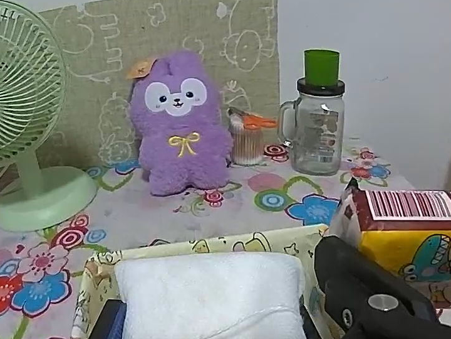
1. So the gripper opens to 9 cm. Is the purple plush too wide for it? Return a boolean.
True
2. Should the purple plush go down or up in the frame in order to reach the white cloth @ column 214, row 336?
down
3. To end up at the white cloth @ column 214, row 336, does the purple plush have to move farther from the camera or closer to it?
closer
